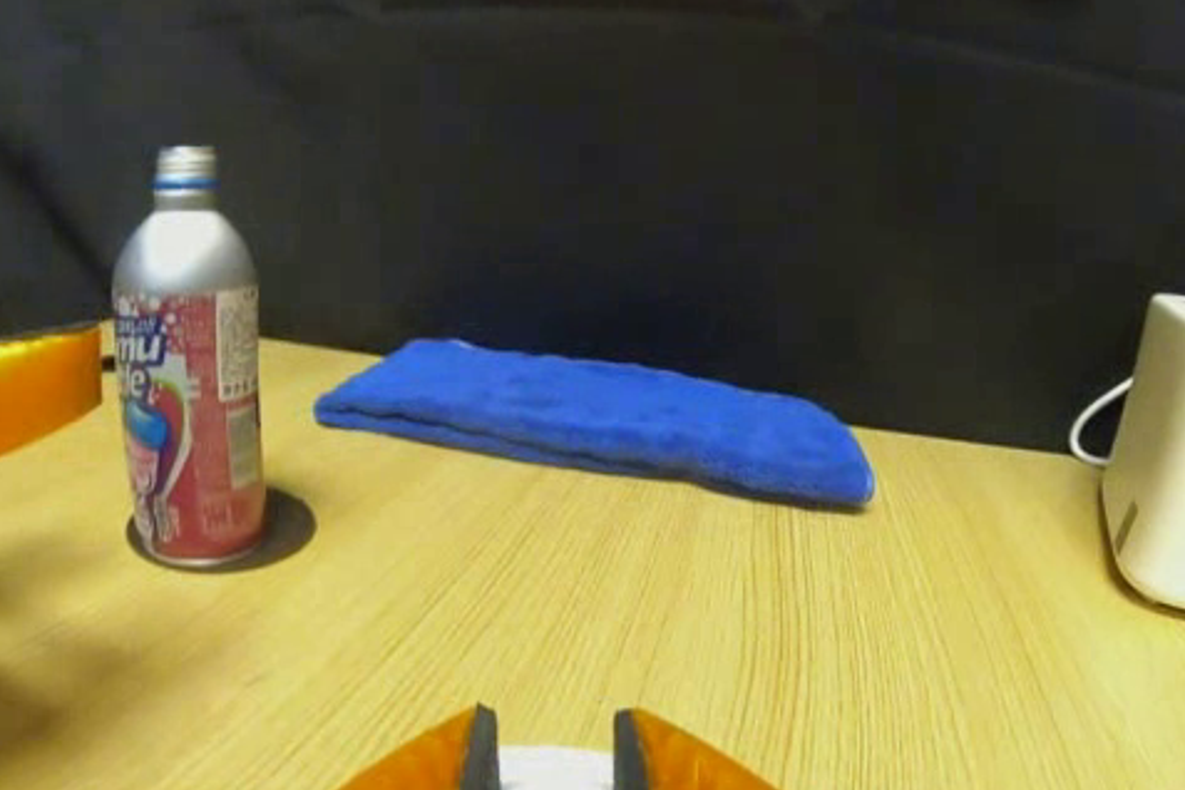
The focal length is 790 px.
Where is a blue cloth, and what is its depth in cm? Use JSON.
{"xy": [545, 408], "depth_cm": 50.5}
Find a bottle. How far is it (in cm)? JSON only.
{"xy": [180, 291], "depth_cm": 28.4}
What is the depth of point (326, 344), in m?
0.694
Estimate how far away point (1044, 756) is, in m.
0.218
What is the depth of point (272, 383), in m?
0.592
